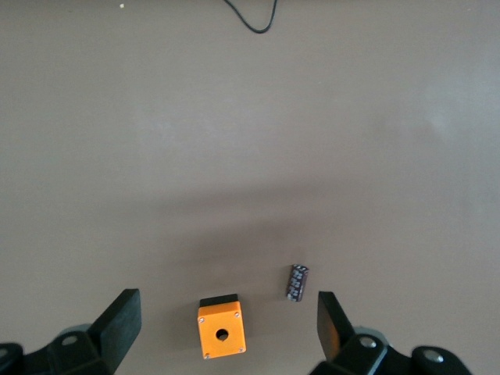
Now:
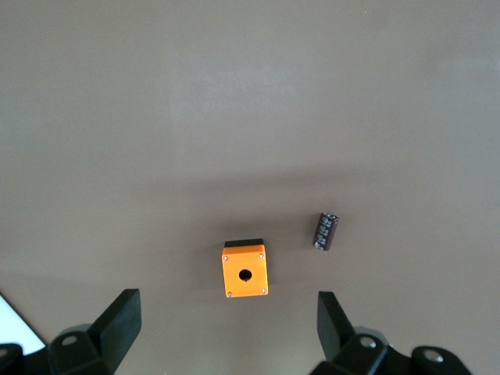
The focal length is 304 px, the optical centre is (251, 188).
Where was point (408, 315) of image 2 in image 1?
hidden
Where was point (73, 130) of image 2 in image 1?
[39, 199]
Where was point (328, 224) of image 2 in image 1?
[299, 276]
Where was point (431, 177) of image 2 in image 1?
[389, 225]
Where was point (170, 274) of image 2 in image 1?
[144, 338]
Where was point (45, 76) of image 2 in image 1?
[10, 147]
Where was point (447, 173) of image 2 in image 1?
[402, 220]
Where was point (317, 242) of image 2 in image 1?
[290, 294]
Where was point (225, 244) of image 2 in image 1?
[200, 303]
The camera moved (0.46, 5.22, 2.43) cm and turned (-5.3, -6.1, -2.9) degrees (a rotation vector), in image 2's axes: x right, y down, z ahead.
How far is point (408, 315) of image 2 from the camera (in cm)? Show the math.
In image 1: hidden, so can't triangulate
Depth by eye ~ 59.7 cm
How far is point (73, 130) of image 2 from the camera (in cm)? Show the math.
In image 1: (39, 199)
Lens distortion: small
Corrected for the turn = (39, 199) rotated by (5.3, 6.1, 2.9) degrees = (84, 162)
Parallax in y = 162 - 130 = 32 px
Pixels from centre = 162 - 188 = -26 px
Depth = (focal length * move down - pixels from centre * move ahead) / parallax = (304 * 5.22 - (-26) * 2.43) / 32 = (1586.88 - (-63.18)) / 32 = 1650.06 / 32 = 51.6 cm
